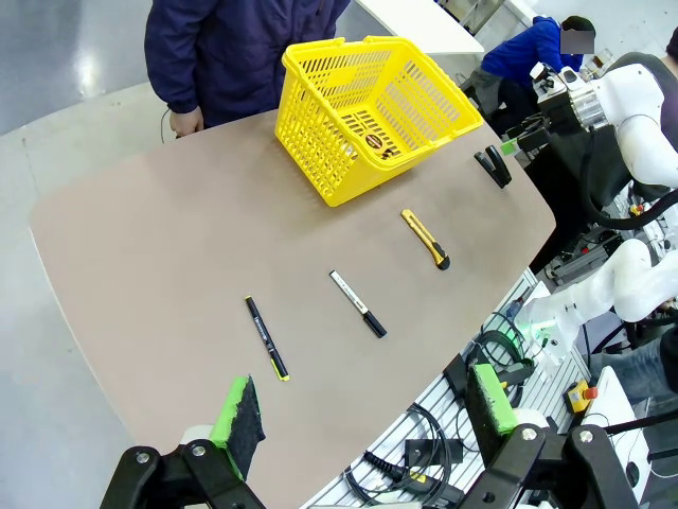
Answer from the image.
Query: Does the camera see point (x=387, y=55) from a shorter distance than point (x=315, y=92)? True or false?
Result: false
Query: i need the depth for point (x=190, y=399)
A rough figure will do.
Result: It's 465 mm away.
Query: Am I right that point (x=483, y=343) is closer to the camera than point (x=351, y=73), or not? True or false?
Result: false
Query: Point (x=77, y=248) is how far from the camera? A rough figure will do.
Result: 470 mm.
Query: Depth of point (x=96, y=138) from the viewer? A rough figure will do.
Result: It's 1461 mm away.
